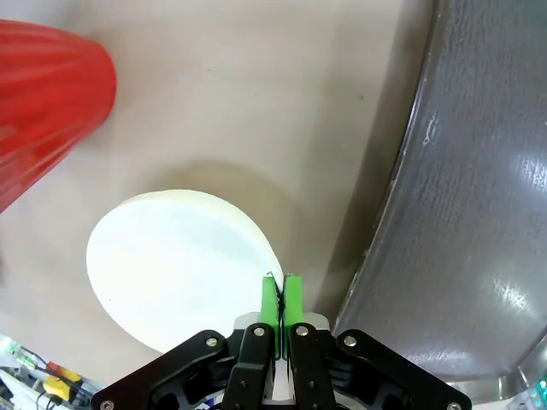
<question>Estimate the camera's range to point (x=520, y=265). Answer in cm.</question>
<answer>Estimated at 18.6 cm.</answer>
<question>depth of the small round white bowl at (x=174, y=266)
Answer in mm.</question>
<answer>That's 163 mm.</answer>
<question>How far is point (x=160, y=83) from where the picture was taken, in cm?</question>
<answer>Somewhere near 15.1 cm.</answer>
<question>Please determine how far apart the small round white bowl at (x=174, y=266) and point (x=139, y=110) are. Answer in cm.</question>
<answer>About 9.0 cm apart.</answer>
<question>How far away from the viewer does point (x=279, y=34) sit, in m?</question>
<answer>Its depth is about 0.137 m.</answer>
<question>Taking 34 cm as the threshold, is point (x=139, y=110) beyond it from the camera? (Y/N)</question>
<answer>N</answer>
